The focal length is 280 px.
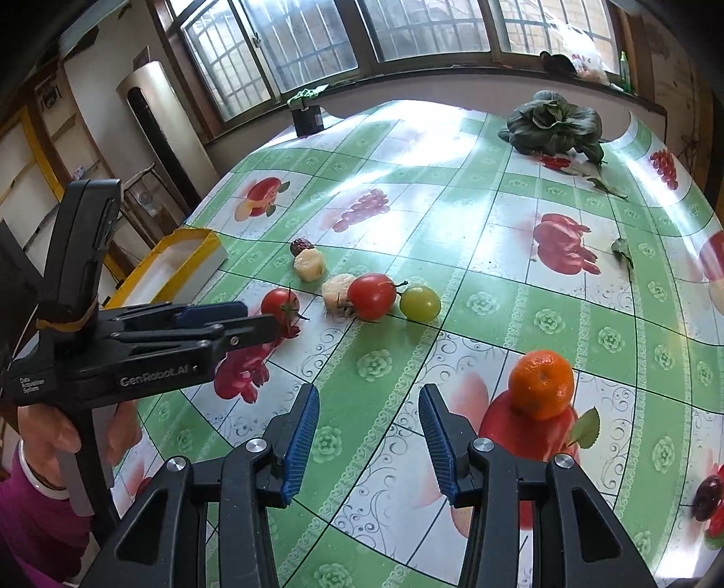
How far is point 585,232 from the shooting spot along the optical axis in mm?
190

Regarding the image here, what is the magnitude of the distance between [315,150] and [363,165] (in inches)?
3.72

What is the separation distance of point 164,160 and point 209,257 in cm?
180.0

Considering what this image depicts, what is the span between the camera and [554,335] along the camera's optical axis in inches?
5.83

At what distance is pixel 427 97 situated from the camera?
90.0cm

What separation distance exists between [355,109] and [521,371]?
1.44 m

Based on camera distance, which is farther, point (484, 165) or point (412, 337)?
point (484, 165)

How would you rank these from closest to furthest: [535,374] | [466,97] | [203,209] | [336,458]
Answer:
[535,374]
[336,458]
[203,209]
[466,97]

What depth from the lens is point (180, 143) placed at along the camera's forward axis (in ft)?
4.19

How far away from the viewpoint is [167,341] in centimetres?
10.7

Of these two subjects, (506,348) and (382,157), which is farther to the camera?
(382,157)

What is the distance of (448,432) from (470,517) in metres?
0.07

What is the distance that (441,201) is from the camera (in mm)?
269

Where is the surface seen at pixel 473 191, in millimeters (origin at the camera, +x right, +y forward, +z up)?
(121, 267, 143)

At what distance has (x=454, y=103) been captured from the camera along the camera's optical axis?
2.867 feet

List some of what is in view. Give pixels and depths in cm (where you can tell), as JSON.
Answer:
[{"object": "dark grape", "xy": [707, 491]}, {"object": "orange", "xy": [541, 383], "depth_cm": 10.9}]

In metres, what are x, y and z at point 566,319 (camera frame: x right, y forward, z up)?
(0.136, 0.152, 0.001)

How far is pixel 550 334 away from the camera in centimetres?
15.0
